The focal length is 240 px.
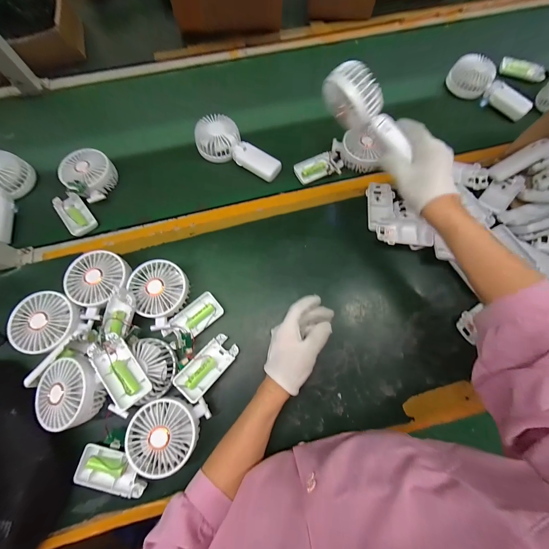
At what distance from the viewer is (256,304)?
40.7 cm

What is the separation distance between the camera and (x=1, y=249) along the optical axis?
1.314 feet

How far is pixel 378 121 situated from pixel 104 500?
0.640m

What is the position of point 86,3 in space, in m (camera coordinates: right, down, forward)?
(-0.505, -0.726, 0.648)

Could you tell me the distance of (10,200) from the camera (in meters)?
0.446

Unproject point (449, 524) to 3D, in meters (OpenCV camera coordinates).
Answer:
(0.137, 0.195, 0.189)

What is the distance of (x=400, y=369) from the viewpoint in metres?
0.379

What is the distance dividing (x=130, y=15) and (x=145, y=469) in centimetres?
113.7

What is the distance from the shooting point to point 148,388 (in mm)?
316

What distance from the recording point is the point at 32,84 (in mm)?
538

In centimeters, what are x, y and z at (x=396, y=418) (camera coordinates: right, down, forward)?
(18.1, 21.3, 35.8)

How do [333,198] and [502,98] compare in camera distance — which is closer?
[333,198]

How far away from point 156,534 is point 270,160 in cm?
55.8

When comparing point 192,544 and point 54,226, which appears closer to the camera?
point 192,544

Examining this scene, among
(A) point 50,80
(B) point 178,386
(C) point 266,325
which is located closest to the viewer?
(B) point 178,386

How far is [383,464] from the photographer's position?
253 millimetres

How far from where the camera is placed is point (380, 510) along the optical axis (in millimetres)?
214

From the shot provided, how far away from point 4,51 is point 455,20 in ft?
3.409

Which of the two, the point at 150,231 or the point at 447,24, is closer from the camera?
the point at 150,231

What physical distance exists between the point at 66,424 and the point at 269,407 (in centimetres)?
25.1

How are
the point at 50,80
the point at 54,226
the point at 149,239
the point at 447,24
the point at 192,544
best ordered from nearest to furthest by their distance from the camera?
the point at 192,544
the point at 149,239
the point at 54,226
the point at 50,80
the point at 447,24

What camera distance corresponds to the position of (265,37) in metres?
0.619

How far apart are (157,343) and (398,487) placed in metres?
0.332
